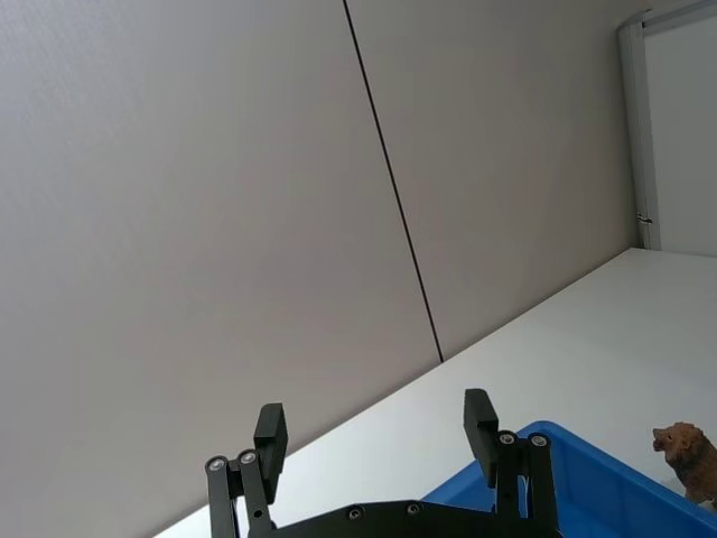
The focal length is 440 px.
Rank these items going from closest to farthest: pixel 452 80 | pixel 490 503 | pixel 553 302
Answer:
1. pixel 490 503
2. pixel 452 80
3. pixel 553 302

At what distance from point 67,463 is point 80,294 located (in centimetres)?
16.2

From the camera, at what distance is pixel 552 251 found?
682 mm

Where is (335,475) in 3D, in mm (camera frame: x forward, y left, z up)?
(464, 26, -225)

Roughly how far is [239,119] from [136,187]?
119mm

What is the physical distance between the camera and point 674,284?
61.9cm

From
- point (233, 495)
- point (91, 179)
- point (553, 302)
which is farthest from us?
point (553, 302)

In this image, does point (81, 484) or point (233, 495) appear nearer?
point (233, 495)

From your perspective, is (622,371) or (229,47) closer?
(229,47)

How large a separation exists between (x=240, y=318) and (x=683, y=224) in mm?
673

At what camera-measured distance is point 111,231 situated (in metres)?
0.40

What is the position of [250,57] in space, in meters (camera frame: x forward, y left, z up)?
(0.440, 0.110, 0.205)

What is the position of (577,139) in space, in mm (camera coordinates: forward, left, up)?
(666, -330, 187)

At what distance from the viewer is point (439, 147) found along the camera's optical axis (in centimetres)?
55.9

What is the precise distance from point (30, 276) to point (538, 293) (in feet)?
2.10

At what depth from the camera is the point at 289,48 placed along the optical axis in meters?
0.46

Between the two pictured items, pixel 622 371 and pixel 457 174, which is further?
pixel 457 174

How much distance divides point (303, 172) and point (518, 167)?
0.32 m

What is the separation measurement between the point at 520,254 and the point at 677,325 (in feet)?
0.69

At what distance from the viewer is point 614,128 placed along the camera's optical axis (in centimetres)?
69.9

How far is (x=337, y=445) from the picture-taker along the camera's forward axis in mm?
505

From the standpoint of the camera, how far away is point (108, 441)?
0.42 metres

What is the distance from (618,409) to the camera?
43.8cm
